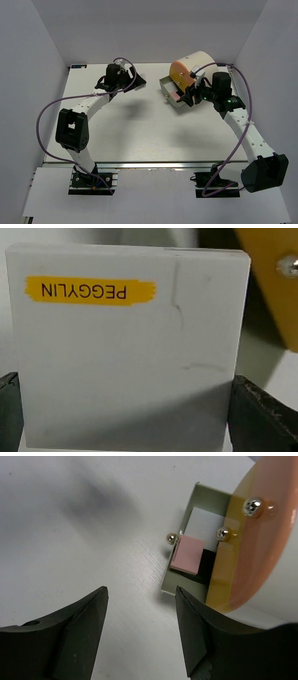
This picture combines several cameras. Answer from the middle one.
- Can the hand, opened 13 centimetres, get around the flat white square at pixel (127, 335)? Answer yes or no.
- yes
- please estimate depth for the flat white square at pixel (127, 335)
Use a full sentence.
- Measured from the camera, the flat white square at pixel (127, 335) is 0.130 metres away.
